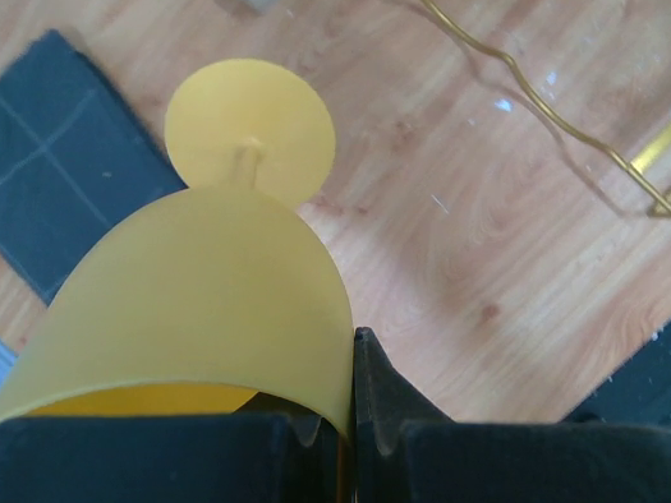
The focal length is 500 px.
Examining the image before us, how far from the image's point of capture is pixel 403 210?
0.429 metres

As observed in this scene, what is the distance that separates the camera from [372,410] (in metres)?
0.080

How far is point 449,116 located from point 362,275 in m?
0.152

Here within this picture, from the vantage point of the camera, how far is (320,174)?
22.6 centimetres

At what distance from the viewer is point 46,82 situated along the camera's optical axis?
42.7cm

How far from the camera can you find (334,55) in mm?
419

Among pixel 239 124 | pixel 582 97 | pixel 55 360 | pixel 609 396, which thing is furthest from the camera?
pixel 609 396

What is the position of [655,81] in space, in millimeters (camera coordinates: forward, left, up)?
(386, -251, 134)

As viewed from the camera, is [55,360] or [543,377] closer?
[55,360]

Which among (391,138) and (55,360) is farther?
(391,138)

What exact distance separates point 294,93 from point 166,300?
13.8cm

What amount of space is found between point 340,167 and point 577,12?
222 mm

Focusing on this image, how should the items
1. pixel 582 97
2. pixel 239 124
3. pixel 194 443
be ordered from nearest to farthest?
pixel 194 443
pixel 239 124
pixel 582 97

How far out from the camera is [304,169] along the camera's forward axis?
0.223 meters

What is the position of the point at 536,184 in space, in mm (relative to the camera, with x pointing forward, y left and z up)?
(410, -166, 56)

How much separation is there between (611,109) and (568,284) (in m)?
0.145

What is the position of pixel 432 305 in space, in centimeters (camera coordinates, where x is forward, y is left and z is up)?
(43.7, -8.6, -4.8)

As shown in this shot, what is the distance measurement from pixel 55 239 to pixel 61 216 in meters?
0.021

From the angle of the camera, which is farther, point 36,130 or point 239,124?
point 36,130

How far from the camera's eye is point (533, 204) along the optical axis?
0.413 meters

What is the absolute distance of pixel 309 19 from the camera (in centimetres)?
41.8

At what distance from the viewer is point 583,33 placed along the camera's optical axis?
389 mm

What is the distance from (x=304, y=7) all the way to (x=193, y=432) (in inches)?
17.31
